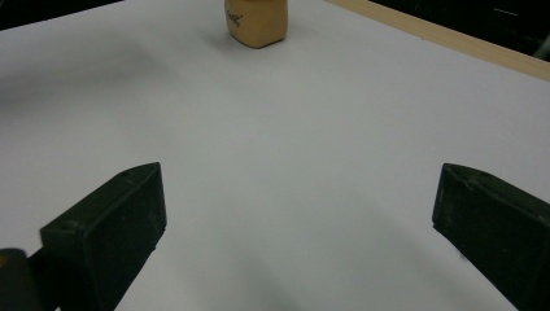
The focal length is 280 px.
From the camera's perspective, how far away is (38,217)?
0.650 ft

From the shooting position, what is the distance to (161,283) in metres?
0.165

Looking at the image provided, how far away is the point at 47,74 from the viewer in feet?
1.071

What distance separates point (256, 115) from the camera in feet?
0.865

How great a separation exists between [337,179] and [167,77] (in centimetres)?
22.1

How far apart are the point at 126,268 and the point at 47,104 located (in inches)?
11.97

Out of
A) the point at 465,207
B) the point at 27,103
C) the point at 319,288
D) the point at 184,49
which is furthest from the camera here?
the point at 184,49

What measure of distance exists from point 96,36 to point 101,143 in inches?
8.96

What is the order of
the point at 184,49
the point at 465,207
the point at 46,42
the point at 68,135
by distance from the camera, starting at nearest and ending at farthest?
1. the point at 465,207
2. the point at 68,135
3. the point at 184,49
4. the point at 46,42

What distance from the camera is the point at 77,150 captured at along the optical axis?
0.791 feet

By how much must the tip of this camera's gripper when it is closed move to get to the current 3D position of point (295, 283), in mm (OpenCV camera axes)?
(3, 68, 50)

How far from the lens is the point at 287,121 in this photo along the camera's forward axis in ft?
0.845

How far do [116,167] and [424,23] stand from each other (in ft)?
1.519

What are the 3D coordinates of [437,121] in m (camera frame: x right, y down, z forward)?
(0.146, -0.030, 0.250)

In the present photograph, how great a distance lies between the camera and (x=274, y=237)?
18.2 cm

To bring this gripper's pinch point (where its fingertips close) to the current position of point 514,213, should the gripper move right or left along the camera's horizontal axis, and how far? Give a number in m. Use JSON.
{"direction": "right", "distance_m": 0.048}

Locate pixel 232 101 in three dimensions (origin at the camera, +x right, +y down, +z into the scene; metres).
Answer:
(-0.041, -0.053, 0.280)

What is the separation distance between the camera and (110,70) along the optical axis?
1.073 feet

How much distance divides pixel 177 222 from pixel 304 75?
7.88 inches

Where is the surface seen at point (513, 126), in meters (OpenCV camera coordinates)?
(0.207, -0.025, 0.242)

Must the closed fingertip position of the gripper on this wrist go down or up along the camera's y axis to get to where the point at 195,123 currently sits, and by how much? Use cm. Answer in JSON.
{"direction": "up", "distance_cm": 3.5}

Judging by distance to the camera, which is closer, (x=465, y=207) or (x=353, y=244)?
(x=465, y=207)

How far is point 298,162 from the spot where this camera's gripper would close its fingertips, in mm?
112

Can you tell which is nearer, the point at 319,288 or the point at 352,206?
the point at 319,288

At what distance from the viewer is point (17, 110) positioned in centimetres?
28.2

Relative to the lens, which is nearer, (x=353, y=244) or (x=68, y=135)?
(x=353, y=244)

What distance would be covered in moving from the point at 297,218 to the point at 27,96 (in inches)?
12.42
